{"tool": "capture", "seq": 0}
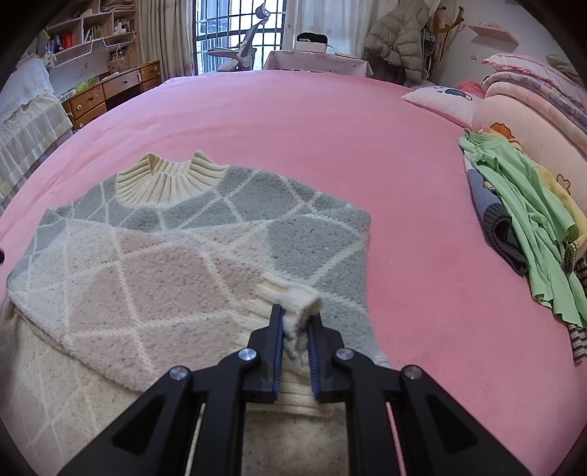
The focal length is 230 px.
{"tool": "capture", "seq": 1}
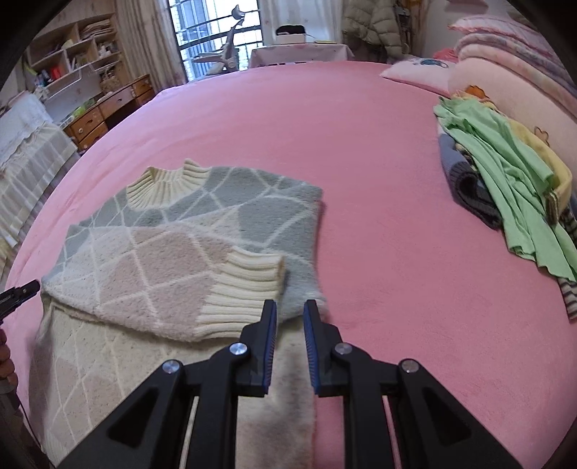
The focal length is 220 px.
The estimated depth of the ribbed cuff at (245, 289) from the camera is 18.3 cm.
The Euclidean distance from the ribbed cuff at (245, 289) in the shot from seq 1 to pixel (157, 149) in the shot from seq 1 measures 46.2 cm.
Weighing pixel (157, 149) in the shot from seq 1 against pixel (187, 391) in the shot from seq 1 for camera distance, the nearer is pixel (187, 391) in the shot from seq 1.
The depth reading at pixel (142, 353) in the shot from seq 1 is 16.6 cm.
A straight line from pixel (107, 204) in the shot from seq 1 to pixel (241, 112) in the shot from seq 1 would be 39.0 cm long.
